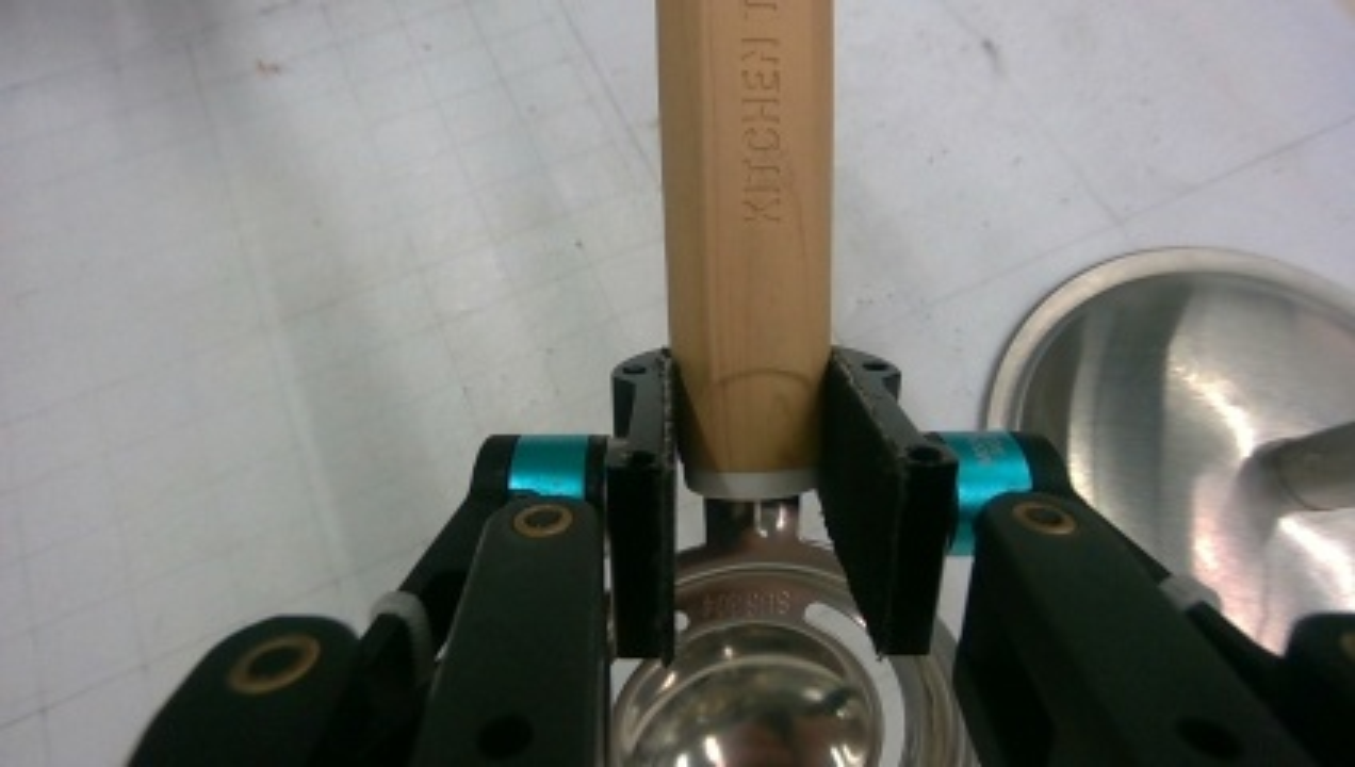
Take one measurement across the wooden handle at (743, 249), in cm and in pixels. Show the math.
Real size: about 1.9 cm
Opposite edges: (669, 249), (829, 249)
Size in the image = 829 - 669 = 160 px
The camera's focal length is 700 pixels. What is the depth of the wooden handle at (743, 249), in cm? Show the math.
Depth = focal length * real size / size in the image = 700 * 1.9 / 160 = 8.3 cm
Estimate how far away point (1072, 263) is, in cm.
21.1
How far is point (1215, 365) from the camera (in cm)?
19.2
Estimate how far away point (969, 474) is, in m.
0.073
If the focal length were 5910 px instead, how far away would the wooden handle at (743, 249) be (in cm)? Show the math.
Depth = focal length * real size / size in the image = 5910 * 1.9 / 160 = 70.2 cm
